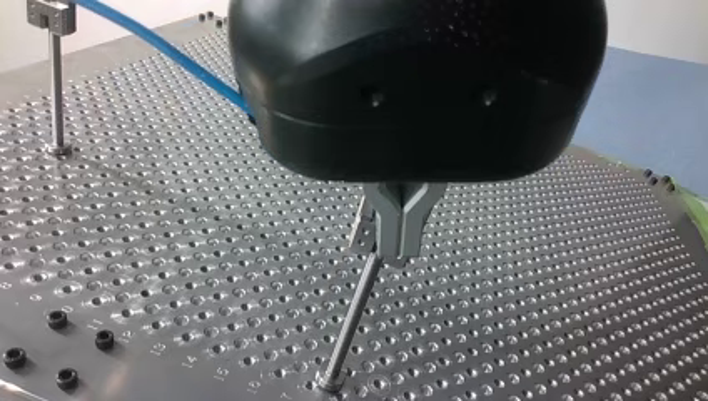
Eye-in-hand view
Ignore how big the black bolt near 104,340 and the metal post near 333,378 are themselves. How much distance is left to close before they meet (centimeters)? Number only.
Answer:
12
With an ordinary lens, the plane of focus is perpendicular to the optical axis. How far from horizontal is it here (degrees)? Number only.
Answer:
60
